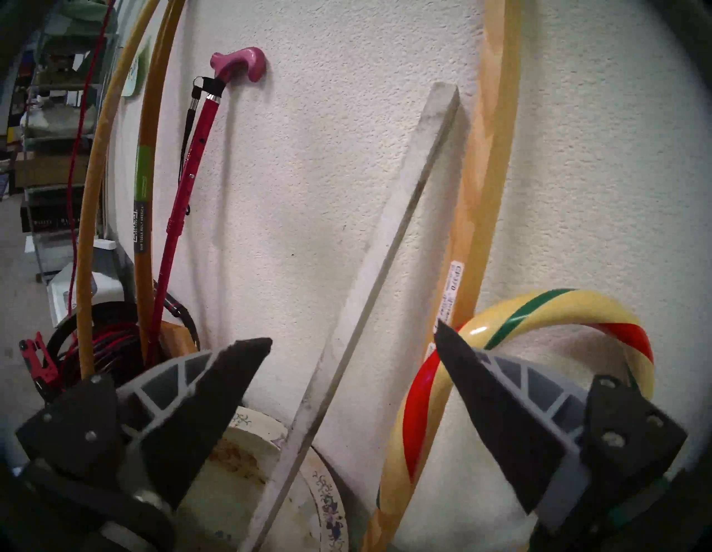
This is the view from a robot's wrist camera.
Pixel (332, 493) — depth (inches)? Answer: 13.5 inches
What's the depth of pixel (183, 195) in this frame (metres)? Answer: 0.361 metres
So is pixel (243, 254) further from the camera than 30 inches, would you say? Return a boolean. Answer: false
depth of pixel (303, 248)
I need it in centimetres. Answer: 32.1 centimetres
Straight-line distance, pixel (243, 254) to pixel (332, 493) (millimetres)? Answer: 366 millimetres
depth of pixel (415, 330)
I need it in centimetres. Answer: 25.9 centimetres
